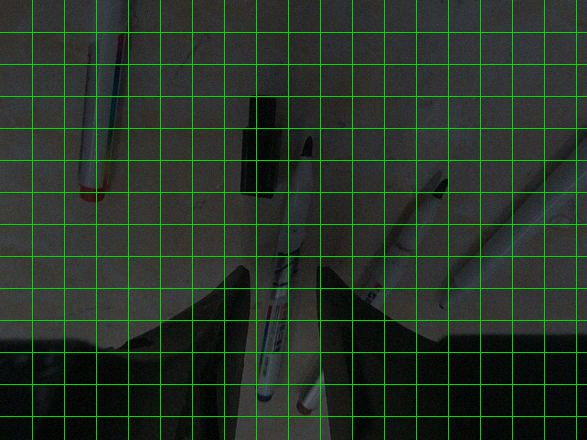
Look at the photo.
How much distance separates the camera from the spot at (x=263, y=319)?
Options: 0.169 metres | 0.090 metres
0.169 metres
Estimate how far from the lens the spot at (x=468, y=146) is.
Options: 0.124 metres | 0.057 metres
0.124 metres
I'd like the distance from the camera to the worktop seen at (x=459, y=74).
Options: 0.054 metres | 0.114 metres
0.114 metres
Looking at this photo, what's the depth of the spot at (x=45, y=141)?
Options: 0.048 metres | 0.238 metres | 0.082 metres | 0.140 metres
0.140 metres
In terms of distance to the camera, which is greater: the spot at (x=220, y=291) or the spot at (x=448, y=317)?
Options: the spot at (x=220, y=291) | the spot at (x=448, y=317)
the spot at (x=448, y=317)
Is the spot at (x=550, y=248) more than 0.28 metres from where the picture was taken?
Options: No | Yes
No
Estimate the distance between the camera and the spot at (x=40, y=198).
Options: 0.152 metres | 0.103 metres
0.152 metres
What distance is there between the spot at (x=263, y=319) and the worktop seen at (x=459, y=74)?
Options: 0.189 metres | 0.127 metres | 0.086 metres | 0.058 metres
0.127 metres
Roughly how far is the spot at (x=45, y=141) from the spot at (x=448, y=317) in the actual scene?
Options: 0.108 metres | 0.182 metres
0.182 metres
